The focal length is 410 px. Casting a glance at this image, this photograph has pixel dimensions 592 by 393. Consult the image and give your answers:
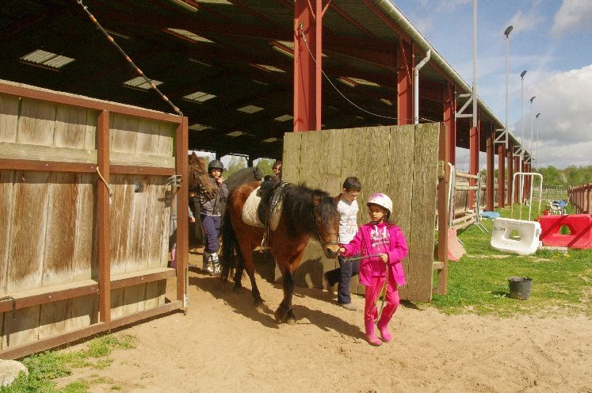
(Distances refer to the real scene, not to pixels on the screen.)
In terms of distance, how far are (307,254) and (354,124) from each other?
61.7 feet

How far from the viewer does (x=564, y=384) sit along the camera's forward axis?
3.36 meters

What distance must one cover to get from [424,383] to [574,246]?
8.88 meters

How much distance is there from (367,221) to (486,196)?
1785 cm

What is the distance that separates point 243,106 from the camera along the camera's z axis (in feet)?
60.2

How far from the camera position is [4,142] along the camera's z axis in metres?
3.12

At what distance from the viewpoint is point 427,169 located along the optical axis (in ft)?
17.1

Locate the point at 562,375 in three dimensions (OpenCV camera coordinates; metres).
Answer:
(2.31, 1.56, 3.53)

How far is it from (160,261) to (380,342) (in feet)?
8.32

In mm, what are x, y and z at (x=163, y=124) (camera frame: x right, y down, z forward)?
(-1462, -792, 4484)

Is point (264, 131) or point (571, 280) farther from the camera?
point (264, 131)

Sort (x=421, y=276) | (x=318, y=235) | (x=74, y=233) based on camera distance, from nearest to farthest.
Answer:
(x=74, y=233), (x=318, y=235), (x=421, y=276)

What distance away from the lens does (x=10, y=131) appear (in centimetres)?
318

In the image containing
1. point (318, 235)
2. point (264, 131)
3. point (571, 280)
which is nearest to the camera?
point (318, 235)

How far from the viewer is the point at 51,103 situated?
135 inches

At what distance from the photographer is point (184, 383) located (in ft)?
10.4

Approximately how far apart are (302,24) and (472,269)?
5515 mm

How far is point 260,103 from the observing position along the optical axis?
18562 millimetres

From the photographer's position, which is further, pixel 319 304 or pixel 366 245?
pixel 319 304

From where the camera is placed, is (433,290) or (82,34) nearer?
(433,290)

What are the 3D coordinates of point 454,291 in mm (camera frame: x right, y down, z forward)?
(2356, 1420, 6035)

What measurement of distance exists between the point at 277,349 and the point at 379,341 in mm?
1063

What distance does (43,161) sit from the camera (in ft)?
11.0
